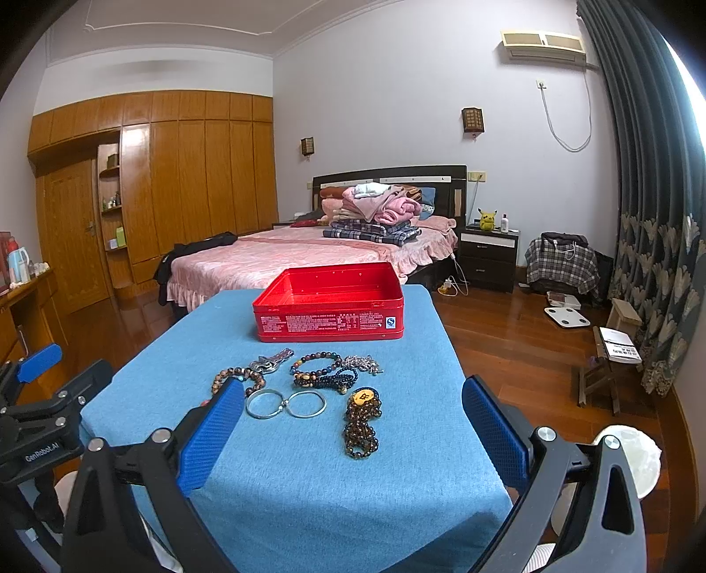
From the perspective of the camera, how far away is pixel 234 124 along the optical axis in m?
2.914

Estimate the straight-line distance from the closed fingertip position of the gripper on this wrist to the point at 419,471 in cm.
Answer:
15.0

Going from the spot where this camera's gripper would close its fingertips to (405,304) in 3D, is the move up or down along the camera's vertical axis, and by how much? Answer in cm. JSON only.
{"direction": "up", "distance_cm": 2.9}

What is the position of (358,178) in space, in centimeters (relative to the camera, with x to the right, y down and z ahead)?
(5.7, -139.4, 287.3)

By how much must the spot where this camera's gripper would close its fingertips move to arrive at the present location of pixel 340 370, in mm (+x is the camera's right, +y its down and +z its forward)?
(-17, 52, 208)

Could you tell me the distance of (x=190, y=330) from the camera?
1.614 ft

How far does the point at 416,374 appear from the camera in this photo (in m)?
0.340

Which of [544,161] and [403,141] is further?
[403,141]

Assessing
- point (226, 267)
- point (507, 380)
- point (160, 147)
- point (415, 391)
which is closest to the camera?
point (415, 391)

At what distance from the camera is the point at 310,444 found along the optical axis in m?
0.242

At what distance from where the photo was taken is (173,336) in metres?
0.470

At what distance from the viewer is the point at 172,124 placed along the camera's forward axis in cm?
222.5

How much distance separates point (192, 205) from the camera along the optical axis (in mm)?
2817

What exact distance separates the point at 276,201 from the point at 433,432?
4.158m

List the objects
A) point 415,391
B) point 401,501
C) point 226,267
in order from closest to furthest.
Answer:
point 401,501
point 415,391
point 226,267

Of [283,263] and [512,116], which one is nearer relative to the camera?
[283,263]

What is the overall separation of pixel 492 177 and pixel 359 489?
2.564m

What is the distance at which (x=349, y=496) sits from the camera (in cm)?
18.5

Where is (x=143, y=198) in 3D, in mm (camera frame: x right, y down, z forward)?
(-2421, -1186, 2271)

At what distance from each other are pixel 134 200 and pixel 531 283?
13.435 ft

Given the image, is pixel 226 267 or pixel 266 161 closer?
pixel 226 267

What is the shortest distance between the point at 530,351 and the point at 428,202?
1.653 meters

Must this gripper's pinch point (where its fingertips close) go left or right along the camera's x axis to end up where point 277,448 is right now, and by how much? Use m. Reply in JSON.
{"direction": "left", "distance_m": 0.077}

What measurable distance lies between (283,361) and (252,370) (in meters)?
0.051

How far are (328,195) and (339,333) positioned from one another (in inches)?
76.77

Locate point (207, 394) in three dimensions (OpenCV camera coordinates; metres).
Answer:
(-0.195, 0.125, 0.312)

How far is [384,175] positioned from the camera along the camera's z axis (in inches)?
104.60
